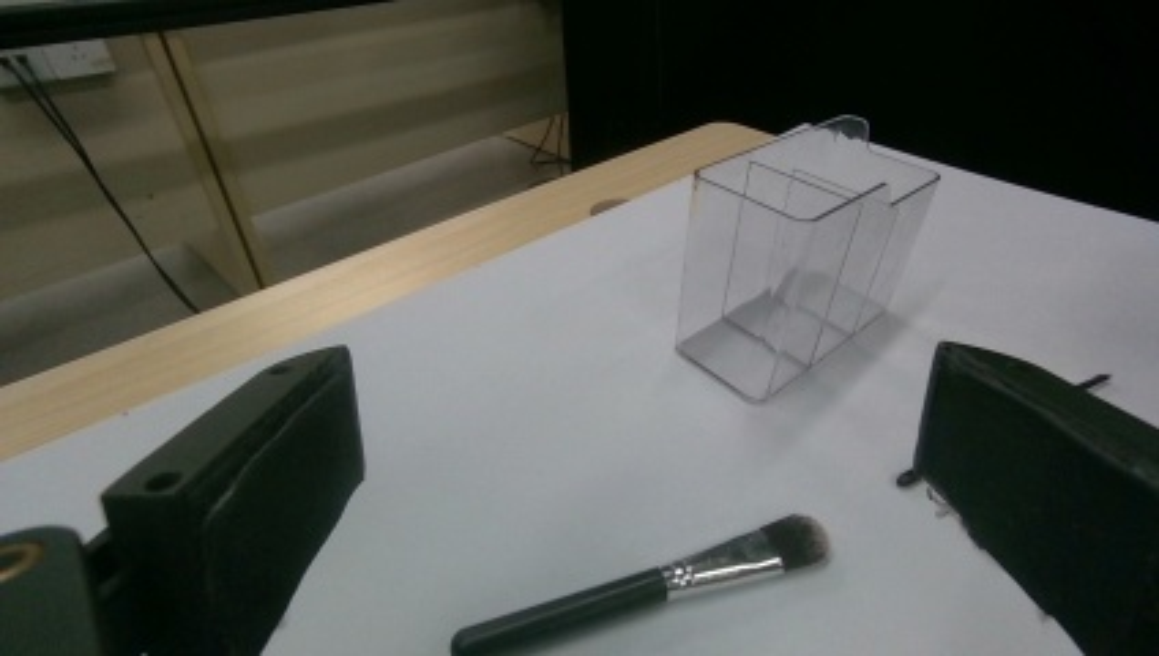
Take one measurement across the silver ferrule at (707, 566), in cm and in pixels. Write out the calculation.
Real size ~ 4.1 cm
Opposite edges: (665, 576), (772, 551)
Size in pixels = sqrt((772 - 665)**2 + (576 - 551)**2) = 110 px
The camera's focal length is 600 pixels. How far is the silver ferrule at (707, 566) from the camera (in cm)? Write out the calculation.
Distance from the camera = focal length * real size / size in pixels = 600 * 4.1 / 110 = 22.4 cm
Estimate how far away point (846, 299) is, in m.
0.292
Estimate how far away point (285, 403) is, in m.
0.067
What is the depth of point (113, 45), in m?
1.029
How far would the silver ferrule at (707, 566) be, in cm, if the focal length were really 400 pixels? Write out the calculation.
Distance from the camera = focal length * real size / size in pixels = 400 * 4.1 / 110 = 14.9 cm
